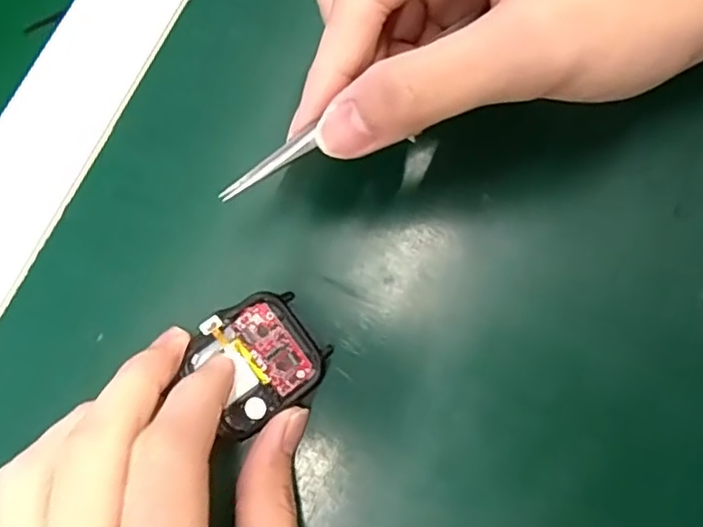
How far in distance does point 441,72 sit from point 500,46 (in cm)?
1.6

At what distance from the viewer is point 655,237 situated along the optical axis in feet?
0.78

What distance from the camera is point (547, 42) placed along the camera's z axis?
168mm

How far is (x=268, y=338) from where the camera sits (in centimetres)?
21.1

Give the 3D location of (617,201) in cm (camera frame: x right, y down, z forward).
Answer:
(9.9, -2.3, 24.2)

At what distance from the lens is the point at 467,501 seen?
21.0cm

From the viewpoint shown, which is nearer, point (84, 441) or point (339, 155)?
point (84, 441)

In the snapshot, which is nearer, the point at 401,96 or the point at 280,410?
the point at 401,96

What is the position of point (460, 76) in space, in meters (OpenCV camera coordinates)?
(0.029, -0.050, 0.172)

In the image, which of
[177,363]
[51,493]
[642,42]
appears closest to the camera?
[51,493]

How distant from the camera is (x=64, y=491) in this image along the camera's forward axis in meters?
0.16

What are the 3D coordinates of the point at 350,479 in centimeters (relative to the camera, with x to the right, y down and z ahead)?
(-0.1, 7.1, 21.0)

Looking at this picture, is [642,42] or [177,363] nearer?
[642,42]

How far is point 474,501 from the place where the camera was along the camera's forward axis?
0.21 metres

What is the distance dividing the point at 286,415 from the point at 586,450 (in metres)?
0.10

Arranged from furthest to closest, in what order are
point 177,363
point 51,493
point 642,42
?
point 177,363 > point 642,42 > point 51,493

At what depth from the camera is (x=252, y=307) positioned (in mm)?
213

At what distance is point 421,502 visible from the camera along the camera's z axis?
20.9cm

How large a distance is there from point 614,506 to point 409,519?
0.224 ft

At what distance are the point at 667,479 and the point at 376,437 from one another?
97 millimetres

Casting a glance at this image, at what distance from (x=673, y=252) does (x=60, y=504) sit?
0.21 meters

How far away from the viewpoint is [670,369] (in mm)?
222

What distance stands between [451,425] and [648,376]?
0.07 metres
